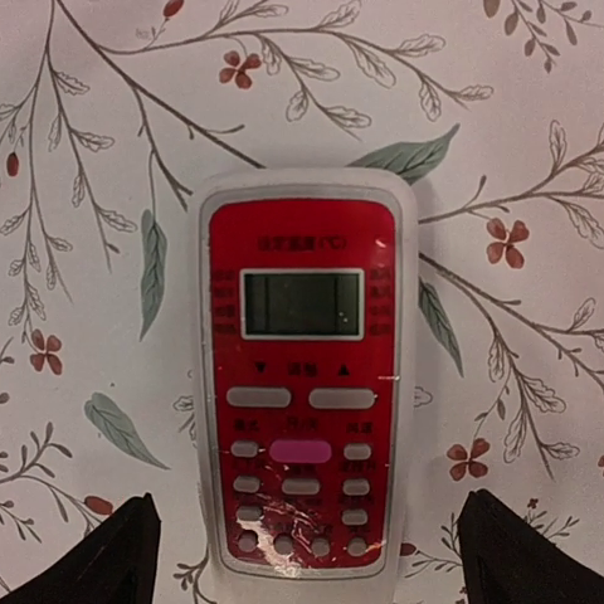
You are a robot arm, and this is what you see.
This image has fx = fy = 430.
Which way, up or down in the wrist camera picture, should the jaws move so they point straight at the remote control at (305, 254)?
A. up
B. down
Answer: A.
how much further forward from the fingertips to the remote control
Answer: 2.6cm
